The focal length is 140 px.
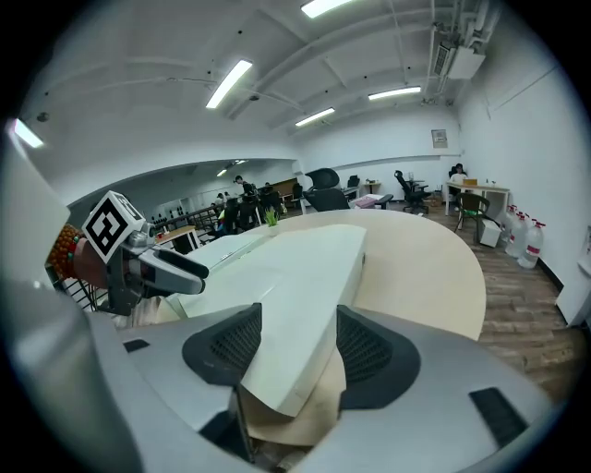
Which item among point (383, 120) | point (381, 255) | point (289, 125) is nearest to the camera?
point (381, 255)

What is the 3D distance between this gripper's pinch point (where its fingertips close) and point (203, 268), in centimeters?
18.8

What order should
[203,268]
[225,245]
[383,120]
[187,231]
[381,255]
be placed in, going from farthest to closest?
[383,120] → [187,231] → [225,245] → [381,255] → [203,268]

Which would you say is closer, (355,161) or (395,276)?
(395,276)

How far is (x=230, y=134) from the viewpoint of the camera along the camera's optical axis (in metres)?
3.158

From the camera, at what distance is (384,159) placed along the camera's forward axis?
3641 millimetres

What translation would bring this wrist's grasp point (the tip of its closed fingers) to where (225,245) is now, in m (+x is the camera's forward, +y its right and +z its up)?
(0.311, -0.225, 0.029)

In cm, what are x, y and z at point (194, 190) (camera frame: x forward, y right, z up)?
(457.9, -406.1, 184.3)

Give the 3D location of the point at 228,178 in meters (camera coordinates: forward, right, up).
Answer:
(5.125, -2.851, 2.420)

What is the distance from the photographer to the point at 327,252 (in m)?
0.173

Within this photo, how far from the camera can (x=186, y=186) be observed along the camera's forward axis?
4400 mm

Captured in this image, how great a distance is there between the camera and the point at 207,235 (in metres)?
3.136

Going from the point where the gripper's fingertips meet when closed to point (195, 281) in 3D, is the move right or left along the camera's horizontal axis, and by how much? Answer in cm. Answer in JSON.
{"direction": "left", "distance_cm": 12.7}

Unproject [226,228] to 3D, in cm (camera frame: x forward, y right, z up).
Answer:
(270.6, -148.2, 19.1)

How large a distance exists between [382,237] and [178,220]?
3.992 m

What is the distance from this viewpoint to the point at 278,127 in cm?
429.2

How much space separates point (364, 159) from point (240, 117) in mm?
4098

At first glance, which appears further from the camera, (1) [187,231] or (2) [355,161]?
(2) [355,161]

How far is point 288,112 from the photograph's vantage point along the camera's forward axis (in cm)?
344.1

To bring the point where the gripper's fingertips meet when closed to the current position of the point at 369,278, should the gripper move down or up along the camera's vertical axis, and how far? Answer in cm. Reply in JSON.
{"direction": "down", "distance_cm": 2.6}

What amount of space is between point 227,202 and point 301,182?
405.5 cm

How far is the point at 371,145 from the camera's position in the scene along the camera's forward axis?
3.669m

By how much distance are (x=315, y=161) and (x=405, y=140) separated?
3225 millimetres

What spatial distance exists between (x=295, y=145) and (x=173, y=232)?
5.173 metres

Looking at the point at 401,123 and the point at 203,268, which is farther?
the point at 401,123

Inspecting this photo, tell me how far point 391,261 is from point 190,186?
21.075 feet

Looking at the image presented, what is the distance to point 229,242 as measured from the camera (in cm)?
43.8
